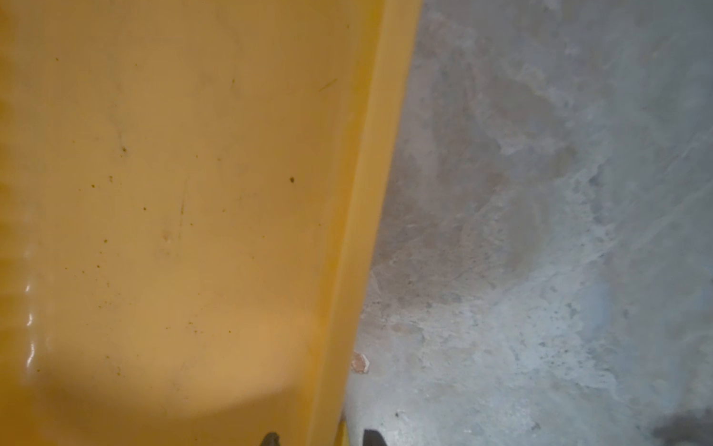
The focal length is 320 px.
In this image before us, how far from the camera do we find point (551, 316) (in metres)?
0.124

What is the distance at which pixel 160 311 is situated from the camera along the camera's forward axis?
5.17 inches

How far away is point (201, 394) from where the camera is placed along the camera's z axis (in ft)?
0.428

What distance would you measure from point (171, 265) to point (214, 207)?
32mm

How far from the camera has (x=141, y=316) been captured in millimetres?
132

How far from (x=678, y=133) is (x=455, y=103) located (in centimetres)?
6.9

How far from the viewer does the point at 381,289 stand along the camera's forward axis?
0.127m

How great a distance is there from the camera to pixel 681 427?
12.3cm

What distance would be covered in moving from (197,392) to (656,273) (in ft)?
0.597

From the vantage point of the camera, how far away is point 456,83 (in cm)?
12.1

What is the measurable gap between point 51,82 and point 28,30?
2.0cm

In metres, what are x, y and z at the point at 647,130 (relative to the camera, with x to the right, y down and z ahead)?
(0.093, -0.027, 0.119)

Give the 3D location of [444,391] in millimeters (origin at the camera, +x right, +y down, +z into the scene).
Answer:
(35, 64, 128)

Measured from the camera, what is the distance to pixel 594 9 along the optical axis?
4.64 inches

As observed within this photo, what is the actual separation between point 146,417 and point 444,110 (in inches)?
6.97

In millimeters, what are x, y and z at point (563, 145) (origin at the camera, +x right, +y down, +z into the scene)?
(69, -23, 120)

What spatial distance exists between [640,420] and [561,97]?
0.372 feet

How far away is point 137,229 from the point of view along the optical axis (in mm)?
130
